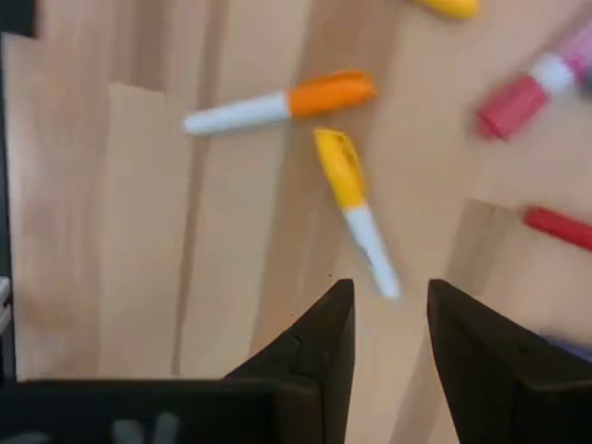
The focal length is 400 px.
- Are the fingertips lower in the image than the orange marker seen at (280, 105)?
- yes
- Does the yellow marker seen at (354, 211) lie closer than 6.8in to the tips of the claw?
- yes
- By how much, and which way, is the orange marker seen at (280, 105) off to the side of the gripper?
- left 4.2cm
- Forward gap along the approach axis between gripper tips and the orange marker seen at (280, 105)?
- 8.3cm
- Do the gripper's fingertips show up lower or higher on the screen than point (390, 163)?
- lower
